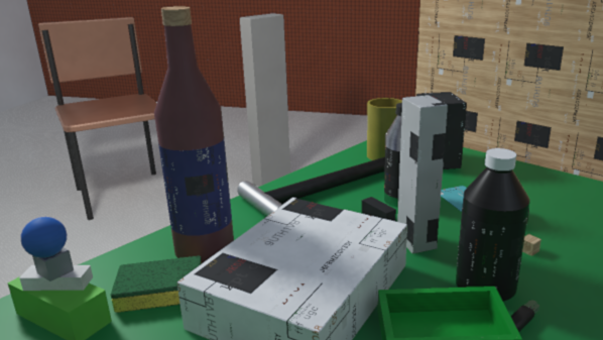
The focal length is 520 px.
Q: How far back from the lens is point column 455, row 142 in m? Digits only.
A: 0.882
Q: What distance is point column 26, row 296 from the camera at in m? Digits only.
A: 0.557
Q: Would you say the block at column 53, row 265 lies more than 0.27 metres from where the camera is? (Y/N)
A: Y
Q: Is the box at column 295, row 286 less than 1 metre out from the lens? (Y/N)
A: Y
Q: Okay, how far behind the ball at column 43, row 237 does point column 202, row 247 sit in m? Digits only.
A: 0.135
